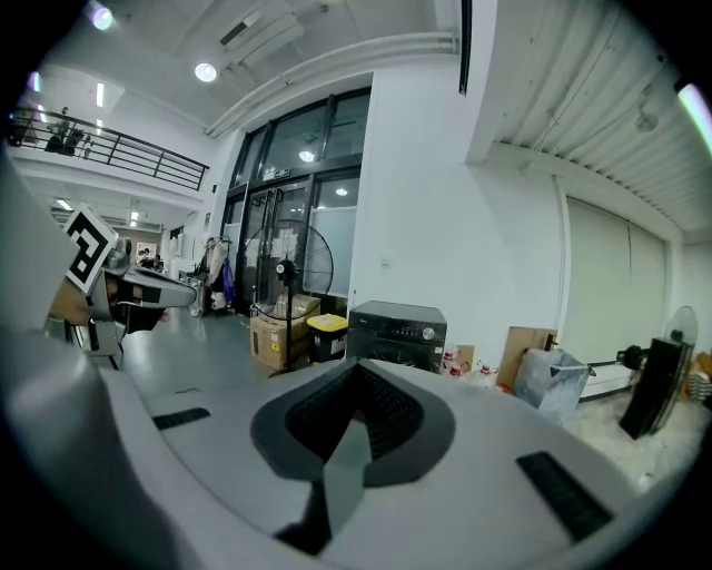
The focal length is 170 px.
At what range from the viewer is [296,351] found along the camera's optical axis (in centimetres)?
174.6

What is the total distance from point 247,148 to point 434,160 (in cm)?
467.3

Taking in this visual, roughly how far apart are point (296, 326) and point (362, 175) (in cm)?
188.7

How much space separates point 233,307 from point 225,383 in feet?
8.175

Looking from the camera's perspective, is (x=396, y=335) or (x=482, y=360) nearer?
(x=396, y=335)

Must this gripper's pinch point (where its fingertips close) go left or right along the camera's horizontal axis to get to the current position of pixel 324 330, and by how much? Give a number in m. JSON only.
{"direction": "left", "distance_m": 0.329}

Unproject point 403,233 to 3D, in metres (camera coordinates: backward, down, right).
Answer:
(-1.672, -0.471, 0.451)

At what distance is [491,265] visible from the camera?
1.382 m

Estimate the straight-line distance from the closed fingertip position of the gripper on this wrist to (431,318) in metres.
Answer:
0.972

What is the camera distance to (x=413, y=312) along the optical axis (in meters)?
1.124

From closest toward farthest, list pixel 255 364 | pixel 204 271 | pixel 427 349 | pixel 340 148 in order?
1. pixel 427 349
2. pixel 255 364
3. pixel 340 148
4. pixel 204 271

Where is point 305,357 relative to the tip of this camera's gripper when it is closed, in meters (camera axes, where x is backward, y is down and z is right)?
(-1.795, 0.916, -0.656)

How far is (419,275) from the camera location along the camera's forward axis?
162.1 centimetres

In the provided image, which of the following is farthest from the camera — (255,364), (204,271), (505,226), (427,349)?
(204,271)

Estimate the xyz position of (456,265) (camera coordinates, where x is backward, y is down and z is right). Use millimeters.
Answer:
(-1499, -130, 943)

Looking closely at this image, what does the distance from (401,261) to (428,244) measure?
1.066ft

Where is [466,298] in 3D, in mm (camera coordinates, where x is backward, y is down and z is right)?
(-1468, 194, 1040)

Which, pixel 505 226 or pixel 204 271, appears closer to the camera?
pixel 505 226

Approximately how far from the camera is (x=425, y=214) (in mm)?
1590

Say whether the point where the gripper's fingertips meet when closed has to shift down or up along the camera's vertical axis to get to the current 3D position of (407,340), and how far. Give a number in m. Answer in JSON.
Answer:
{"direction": "down", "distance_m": 0.299}

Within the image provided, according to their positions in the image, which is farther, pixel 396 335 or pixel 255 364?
pixel 255 364

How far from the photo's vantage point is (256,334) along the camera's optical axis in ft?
5.281

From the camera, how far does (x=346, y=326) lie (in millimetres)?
1702

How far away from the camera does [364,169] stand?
1.799 metres

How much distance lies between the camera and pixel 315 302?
2057 millimetres

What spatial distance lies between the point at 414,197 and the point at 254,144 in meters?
4.382

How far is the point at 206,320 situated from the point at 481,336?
13.525 ft
